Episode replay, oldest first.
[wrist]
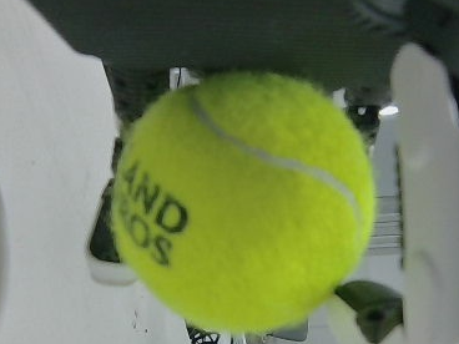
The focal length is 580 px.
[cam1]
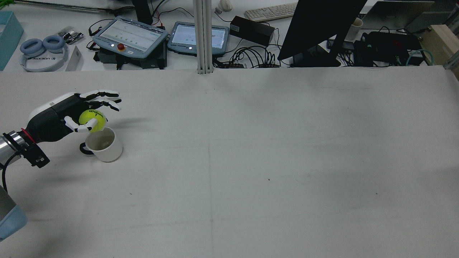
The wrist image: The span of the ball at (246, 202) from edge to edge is 2.0in.
